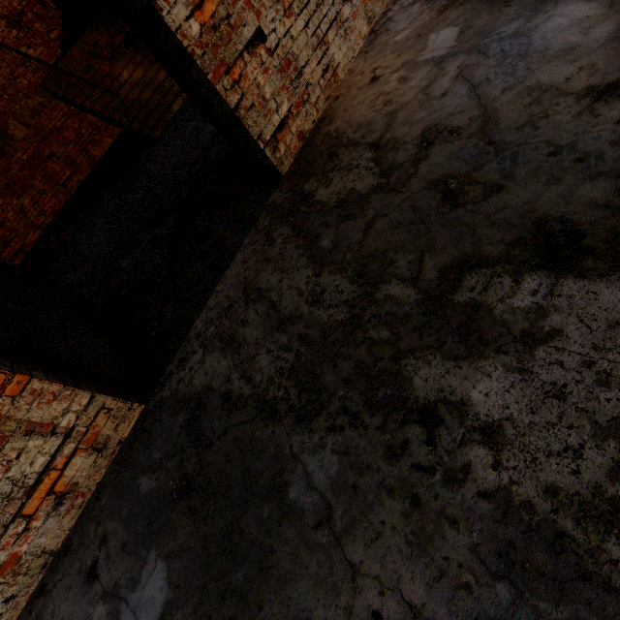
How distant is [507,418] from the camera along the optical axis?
1234 mm

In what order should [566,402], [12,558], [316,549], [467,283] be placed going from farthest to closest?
[12,558] → [467,283] → [316,549] → [566,402]

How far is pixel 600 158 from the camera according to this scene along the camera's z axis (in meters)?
1.51

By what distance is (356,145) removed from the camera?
2.62 m

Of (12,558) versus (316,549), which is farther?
(12,558)

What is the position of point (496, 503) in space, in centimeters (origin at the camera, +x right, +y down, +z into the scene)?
(68, 71, 114)

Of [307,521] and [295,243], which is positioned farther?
[295,243]

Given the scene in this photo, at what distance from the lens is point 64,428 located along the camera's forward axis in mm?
2141

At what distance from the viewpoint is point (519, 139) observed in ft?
5.90

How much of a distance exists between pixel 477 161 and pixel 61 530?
3812 mm

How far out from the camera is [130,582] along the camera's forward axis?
182 centimetres

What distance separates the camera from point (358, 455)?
147cm

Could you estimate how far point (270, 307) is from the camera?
2.27 m

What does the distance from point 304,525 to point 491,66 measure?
123 inches

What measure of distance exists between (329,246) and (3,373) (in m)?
2.17

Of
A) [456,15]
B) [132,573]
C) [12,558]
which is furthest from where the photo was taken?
[456,15]

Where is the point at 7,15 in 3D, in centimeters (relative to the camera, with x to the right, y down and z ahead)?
(-713, -695, 730)

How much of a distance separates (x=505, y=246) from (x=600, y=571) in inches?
50.1

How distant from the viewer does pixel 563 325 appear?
4.18 feet

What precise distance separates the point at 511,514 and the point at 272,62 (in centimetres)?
344

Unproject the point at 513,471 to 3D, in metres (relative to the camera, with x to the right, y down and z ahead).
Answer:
(0.76, 0.60, 1.15)

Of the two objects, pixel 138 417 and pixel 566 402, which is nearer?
pixel 566 402

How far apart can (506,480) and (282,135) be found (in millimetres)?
3051
